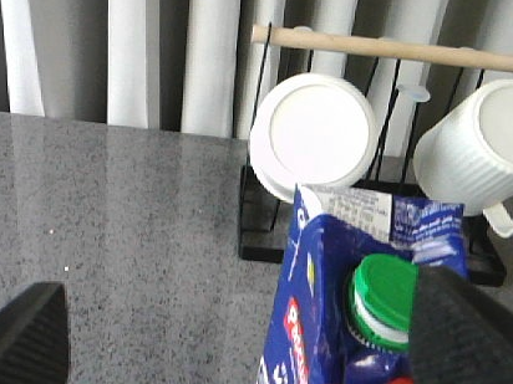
Which direction, left or right, aligns the end effector with the cup located at (498, 144)?
right
What's the z-distance of the cup located at (498, 144) from the camera (mm)? Digits only.
426
